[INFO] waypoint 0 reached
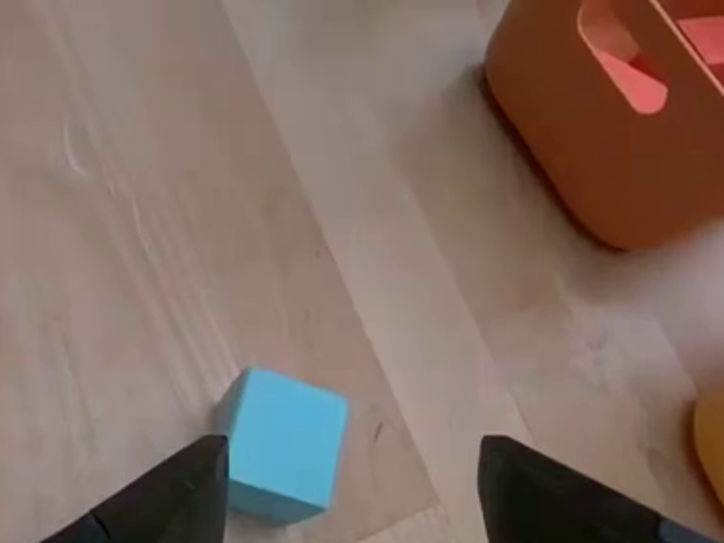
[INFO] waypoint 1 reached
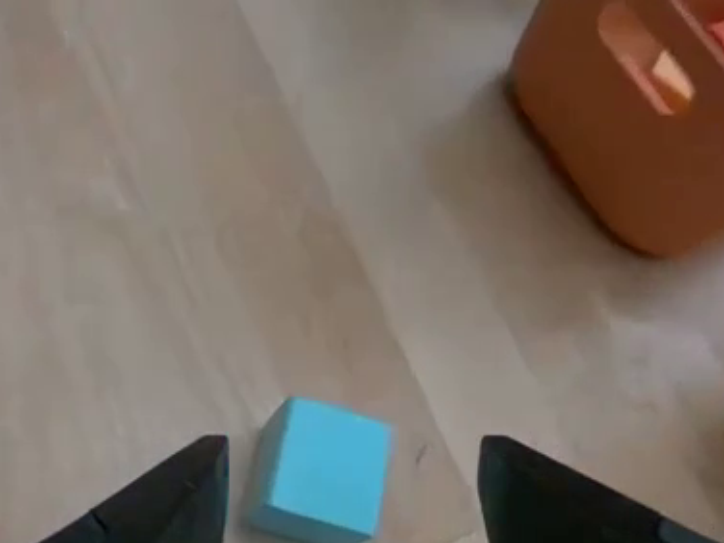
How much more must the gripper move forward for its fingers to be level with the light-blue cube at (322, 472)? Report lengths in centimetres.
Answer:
4.0
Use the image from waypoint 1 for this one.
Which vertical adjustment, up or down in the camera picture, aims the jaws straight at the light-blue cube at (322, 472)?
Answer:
down
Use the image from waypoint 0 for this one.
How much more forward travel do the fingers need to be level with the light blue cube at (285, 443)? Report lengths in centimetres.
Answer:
4.2
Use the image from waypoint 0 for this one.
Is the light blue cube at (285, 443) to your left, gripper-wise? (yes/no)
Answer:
Yes.
